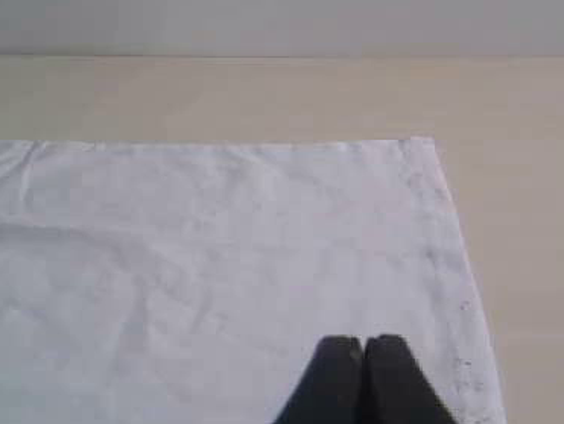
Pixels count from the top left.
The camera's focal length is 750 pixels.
The 3D distance between the spot at 99,287 and the spot at 399,82 comes to 32.8 cm.
Relative to the camera, the spot at 172,170 sits at a depth of 52.5 cm.
Between the spot at 99,287 and the spot at 57,170, the one closer to the camera is the spot at 99,287.
Seen from the camera, the spot at 399,82 lies further off than the spot at 37,395 by about 27.2 cm.
From the camera's viewpoint, the closer of the spot at 164,145 and the spot at 358,35 is the spot at 164,145.
The Euclidean distance from the spot at 172,170 to the spot at 37,395 measures 19.9 cm.
